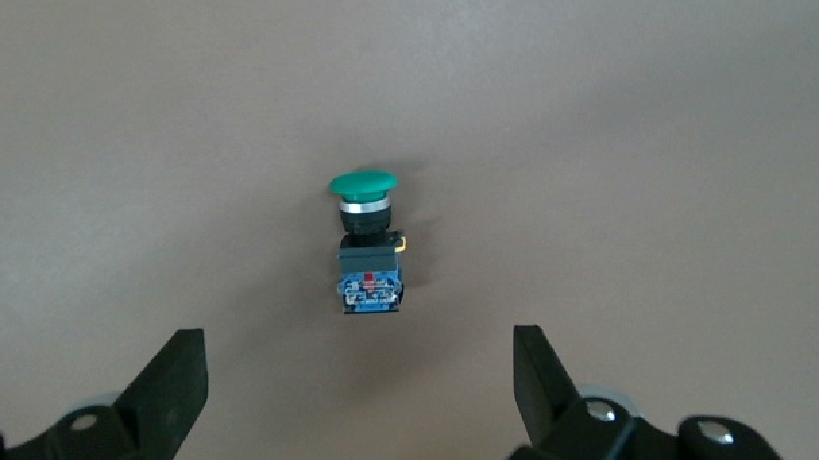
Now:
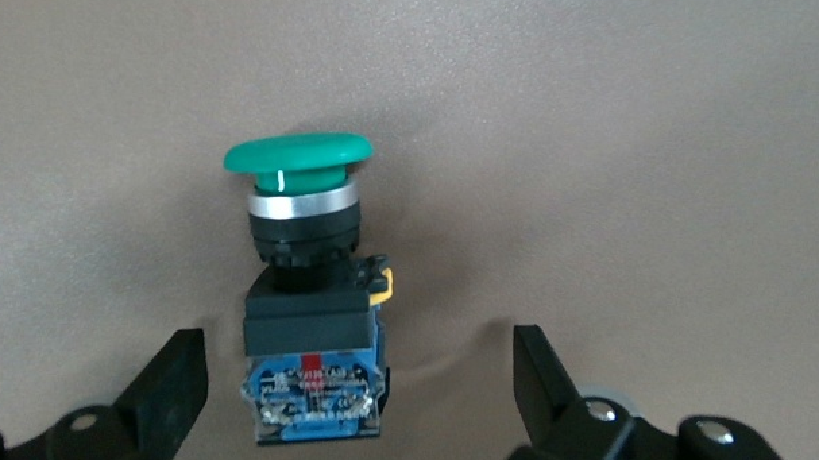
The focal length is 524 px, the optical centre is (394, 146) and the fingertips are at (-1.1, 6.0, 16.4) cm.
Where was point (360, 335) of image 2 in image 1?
[390, 265]
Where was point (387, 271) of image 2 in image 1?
[403, 238]
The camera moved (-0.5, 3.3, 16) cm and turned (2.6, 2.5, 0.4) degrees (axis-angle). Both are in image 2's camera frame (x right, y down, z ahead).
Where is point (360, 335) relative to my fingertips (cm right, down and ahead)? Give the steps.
Same point in image 1: (390, 265)
Lens distortion: small
With the camera's turn undone = (390, 265) rotated by (-2.6, -2.5, -0.4) degrees = (368, 291)
Shift in y = 291 - 335 = -44 px
Pixels from centre = 291 - 146 = 145 px
Depth = (focal length · move down - pixels from centre · move ahead) / shift = (524 · 3.3 - 145 · 16) / (-44) = (1729.2 - 2320) / (-44) = -590.8 / (-44) = 13.4 cm
Right of the camera = (x - centre x) · depth / focal length = (360 - 394) · 13.4 / 524 = -0.9 cm
Down from the camera = (y - centre y) · depth / focal length = (335 - 146) · 13.4 / 524 = 4.8 cm
From the fingertips = (right, down, depth) - fingertips = (-0.9, 4.8, 13.4) - (-1.1, 6.0, 16.4) = (0.2, -1.2, -3.0) cm
Would the fingertips close on that exact spot? maybe
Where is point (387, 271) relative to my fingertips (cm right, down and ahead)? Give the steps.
Same point in image 1: (403, 238)
Lens distortion: small
With the camera's turn undone = (403, 238) rotated by (-2.6, -2.5, -0.4) degrees = (381, 263)
Shift in y = 263 - 271 = -8 px, too small to triangulate
Depth ≈ 15.0 cm
Right of the camera = (x - centre x) · depth / focal length = (387 - 394) · 15.0 / 524 = -0.2 cm
Down from the camera = (y - centre y) · depth / focal length = (271 - 146) · 15.0 / 524 = 3.6 cm
From the fingertips = (right, down, depth) - fingertips = (-0.2, 3.6, 15.0) - (-1.1, 6.0, 16.4) = (0.9, -2.4, -1.4) cm
Would the fingertips close on that exact spot? no
